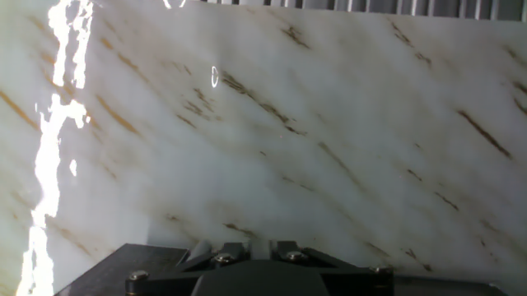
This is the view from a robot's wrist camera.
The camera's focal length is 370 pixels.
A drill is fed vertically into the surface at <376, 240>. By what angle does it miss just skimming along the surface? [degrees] 90 deg.
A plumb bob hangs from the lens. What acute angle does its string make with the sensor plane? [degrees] 88 deg.
